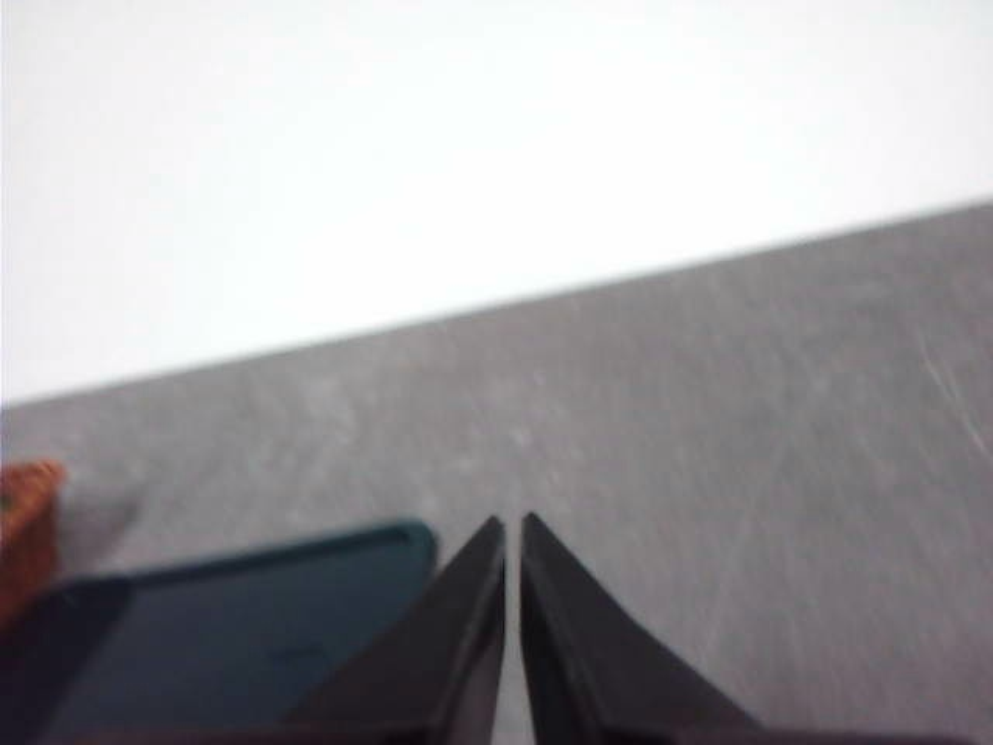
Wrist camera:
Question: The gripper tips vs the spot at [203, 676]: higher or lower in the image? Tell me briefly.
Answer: In the image, the gripper tips appear higher than the spot at [203, 676].

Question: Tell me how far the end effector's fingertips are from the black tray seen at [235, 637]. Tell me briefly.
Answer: Right now, the black tray seen at [235, 637] is 321 millimeters from the gripper tips.

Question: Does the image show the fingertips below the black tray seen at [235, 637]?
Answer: No.

